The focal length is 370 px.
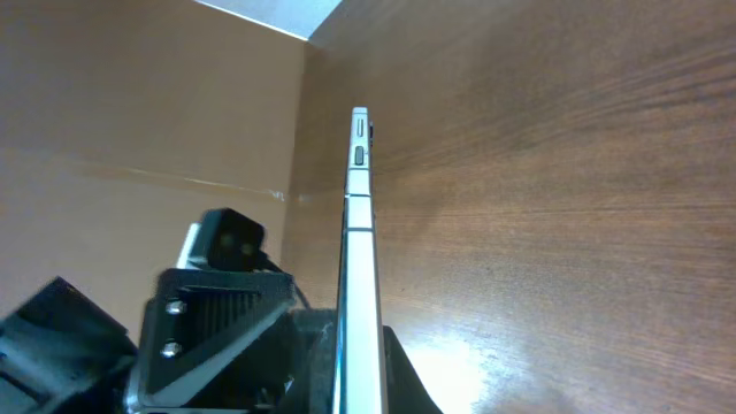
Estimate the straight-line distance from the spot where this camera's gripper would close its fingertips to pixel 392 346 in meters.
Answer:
0.02

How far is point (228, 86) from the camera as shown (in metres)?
0.88

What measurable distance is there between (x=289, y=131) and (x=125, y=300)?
515mm

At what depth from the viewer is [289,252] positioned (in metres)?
0.85

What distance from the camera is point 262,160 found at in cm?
90.2

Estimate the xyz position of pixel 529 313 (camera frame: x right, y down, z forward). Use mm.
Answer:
(145, 94, 327)

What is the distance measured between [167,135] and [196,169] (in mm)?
94

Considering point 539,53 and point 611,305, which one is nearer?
point 611,305

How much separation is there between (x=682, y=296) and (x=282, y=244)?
30.52 inches

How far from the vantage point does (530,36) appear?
368mm

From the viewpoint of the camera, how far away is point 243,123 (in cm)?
88.6

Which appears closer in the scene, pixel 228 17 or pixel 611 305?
pixel 611 305

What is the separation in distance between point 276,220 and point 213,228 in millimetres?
665

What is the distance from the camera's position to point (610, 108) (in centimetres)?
29.2

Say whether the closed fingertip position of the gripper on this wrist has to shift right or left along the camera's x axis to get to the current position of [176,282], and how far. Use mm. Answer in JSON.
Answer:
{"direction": "left", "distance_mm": 92}

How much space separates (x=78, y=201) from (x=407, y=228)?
2.180ft

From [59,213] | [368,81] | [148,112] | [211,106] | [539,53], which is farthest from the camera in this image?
[211,106]

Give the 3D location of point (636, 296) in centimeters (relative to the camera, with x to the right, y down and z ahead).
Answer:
(19.0, 6.3, 25.9)

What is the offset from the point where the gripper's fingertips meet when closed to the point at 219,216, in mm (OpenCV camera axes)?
(-101, -28, 163)

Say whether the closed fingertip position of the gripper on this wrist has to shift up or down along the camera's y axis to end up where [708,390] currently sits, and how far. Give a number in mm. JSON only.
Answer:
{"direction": "down", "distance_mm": 75}

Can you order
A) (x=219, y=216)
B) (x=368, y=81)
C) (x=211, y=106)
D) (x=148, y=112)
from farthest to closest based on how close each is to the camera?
(x=211, y=106) → (x=148, y=112) → (x=368, y=81) → (x=219, y=216)

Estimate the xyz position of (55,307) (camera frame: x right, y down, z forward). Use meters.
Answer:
(-0.185, 0.060, 0.221)

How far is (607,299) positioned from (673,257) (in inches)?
2.06

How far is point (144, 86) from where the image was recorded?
79.7cm

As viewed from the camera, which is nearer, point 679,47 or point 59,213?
point 679,47

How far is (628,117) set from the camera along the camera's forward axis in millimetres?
280

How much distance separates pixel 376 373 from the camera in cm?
6.9
